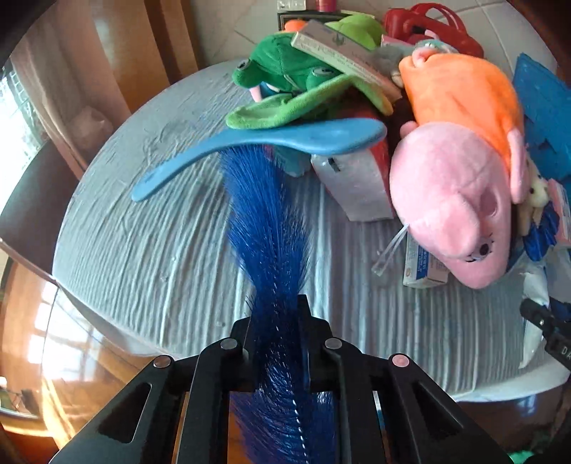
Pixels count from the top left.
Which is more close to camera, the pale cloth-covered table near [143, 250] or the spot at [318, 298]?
The spot at [318, 298] sits closer.
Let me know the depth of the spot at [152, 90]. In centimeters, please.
Roughly 62.6 cm from the viewpoint.
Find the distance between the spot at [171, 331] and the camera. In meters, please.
Looks like 0.176 m.
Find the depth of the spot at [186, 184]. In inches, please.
I'd say 10.5 in.
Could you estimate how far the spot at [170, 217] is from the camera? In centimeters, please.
Looks like 24.2 cm.
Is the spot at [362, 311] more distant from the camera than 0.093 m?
yep
